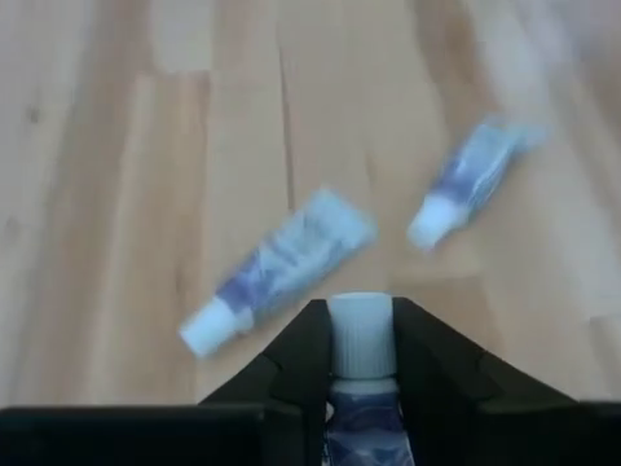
Give me the depth of the white cap at pixel (360, 325). Report lengths in centimetres.
Answer:
9.5 centimetres.
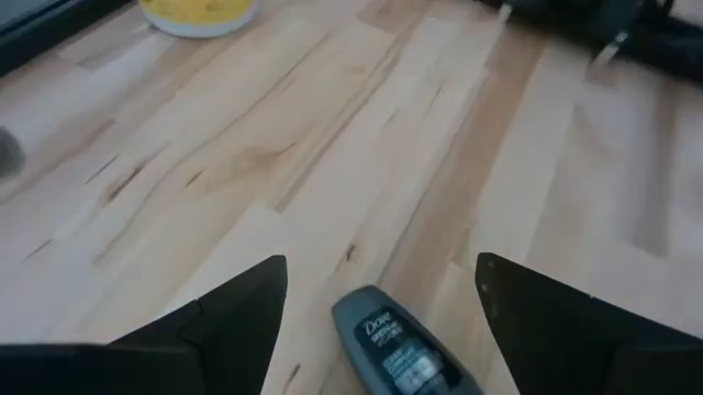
Give me the depth of the surface at (171, 297). Report lengths in centimetres.
Answer:
20.2 centimetres.
